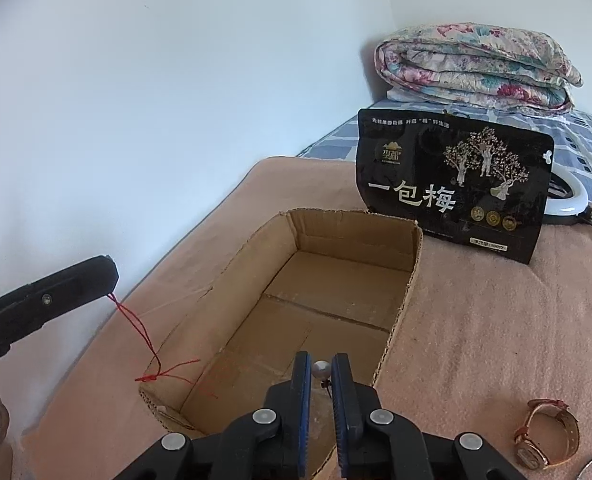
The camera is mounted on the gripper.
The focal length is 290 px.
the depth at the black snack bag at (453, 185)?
In camera coordinates, the black snack bag at (453, 185) has a depth of 29.5 cm.
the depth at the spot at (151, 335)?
In camera coordinates, the spot at (151, 335) has a depth of 33.1 cm.
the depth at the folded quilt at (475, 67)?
In camera coordinates, the folded quilt at (475, 67) has a depth of 72.6 cm.
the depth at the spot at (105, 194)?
In camera coordinates, the spot at (105, 194) has a depth of 37.8 cm.
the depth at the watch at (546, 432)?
In camera coordinates, the watch at (546, 432) has a depth of 12.5 cm.
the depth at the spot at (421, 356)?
In camera coordinates, the spot at (421, 356) has a depth of 22.2 cm.
